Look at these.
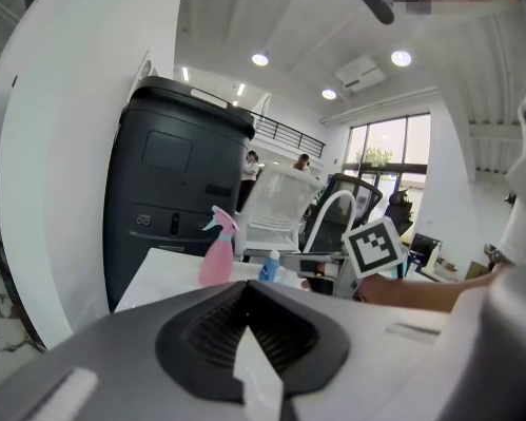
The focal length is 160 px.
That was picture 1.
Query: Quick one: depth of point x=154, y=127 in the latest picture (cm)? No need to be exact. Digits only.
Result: 41
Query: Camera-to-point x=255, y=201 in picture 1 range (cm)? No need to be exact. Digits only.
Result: 84
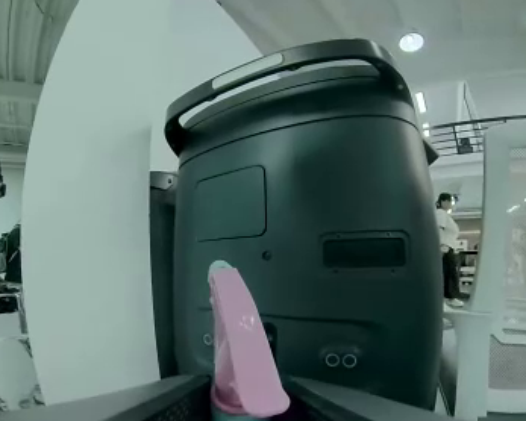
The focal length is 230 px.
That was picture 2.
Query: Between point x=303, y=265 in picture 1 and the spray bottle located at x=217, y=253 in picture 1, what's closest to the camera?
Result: point x=303, y=265 in picture 1
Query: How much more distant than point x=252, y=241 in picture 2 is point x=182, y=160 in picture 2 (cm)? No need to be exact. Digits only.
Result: 14
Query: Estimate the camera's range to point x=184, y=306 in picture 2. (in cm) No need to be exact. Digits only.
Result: 42
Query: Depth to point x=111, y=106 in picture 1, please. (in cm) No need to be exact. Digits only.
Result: 26
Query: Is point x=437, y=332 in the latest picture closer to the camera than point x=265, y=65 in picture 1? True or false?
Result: true
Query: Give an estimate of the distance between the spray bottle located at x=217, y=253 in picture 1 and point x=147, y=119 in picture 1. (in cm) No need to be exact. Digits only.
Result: 49
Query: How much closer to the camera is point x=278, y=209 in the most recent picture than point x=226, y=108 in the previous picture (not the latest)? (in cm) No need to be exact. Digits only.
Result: 11
